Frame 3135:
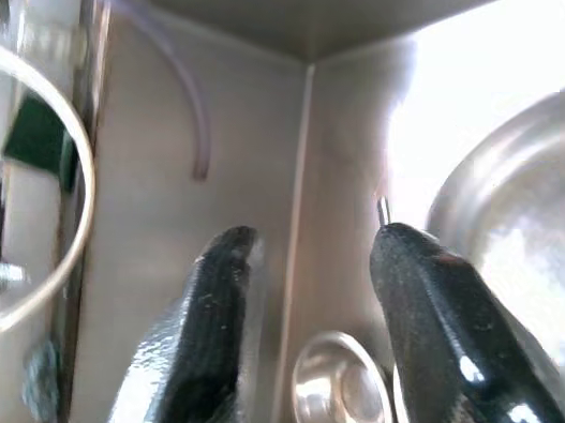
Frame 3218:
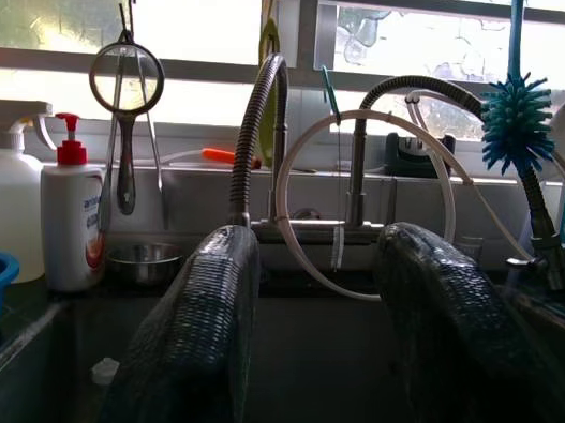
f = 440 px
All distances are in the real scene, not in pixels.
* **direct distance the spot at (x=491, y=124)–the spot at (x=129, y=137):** 39.1 cm
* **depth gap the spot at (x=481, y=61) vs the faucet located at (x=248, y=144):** 27.4 cm
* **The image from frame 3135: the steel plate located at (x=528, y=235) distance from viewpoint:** 28.5 cm
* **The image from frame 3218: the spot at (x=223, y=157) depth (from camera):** 57.8 cm
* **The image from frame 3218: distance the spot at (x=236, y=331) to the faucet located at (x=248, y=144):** 28.0 cm
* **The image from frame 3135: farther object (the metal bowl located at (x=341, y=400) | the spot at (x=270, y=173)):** The spot at (x=270, y=173)
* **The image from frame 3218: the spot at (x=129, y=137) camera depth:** 50.5 cm
